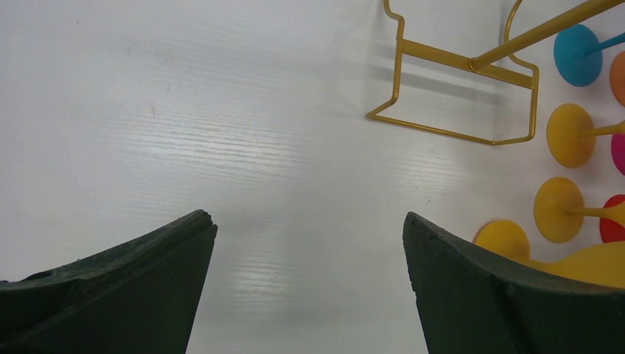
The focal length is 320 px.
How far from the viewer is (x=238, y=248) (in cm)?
26.9

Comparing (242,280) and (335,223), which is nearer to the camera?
(242,280)

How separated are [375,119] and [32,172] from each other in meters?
0.28

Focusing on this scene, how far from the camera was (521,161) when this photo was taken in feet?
1.15

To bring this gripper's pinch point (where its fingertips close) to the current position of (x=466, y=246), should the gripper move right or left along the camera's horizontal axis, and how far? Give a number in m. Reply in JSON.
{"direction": "right", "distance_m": 0.052}

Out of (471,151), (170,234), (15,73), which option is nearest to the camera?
(170,234)

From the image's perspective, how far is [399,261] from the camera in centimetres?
30.9

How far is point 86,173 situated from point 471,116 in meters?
0.35

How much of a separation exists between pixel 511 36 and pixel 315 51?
0.23 meters

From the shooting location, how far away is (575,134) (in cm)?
36.8

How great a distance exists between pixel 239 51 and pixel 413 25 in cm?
17.5

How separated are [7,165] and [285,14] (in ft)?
0.80

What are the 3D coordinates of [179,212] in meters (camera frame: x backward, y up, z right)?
(-0.257, -0.025, -0.111)

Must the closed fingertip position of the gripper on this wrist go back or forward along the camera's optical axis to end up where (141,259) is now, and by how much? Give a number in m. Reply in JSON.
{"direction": "back", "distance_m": 0.059}

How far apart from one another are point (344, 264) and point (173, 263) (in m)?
0.20

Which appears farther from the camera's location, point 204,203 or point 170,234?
point 204,203

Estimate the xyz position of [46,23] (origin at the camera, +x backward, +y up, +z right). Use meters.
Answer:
(-0.234, 0.116, -0.200)

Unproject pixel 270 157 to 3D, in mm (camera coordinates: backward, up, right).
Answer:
(-277, 20, -40)

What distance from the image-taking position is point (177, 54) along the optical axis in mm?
258

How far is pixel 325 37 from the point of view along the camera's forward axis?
292mm

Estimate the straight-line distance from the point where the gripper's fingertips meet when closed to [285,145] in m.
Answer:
0.14

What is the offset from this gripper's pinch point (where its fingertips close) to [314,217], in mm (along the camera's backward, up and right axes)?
(-137, -16, 3)

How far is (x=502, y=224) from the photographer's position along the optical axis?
0.34 m

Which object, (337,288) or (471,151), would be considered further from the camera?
(471,151)

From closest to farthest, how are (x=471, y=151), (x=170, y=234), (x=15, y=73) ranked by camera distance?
(x=170, y=234), (x=15, y=73), (x=471, y=151)

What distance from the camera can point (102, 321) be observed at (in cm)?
7.5

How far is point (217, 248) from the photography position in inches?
10.39
